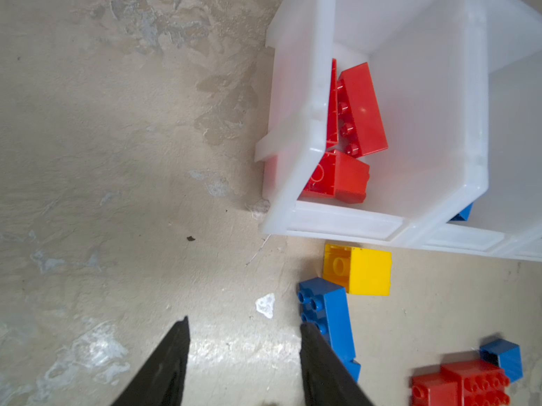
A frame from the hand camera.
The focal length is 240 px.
The white bin at (x=433, y=47) should sit in the middle of the final image. Adding canvas is not allowed, only trimming: which side, right or left? Left.
Once the picture is given a quarter turn to the left, is the blue brick at (x=323, y=300) positioned lower or higher than the blue lego at (x=500, y=352)? Lower.
If I push the white bin at (x=433, y=47) from its right side, will it move away from the centre or toward the centre of the photo? Toward the centre.
Suppose a robot labels objects in order along a horizontal pass, and the blue brick at (x=323, y=300) gets a later label than the blue lego at (x=500, y=352). Did it start at the right or left? Right.
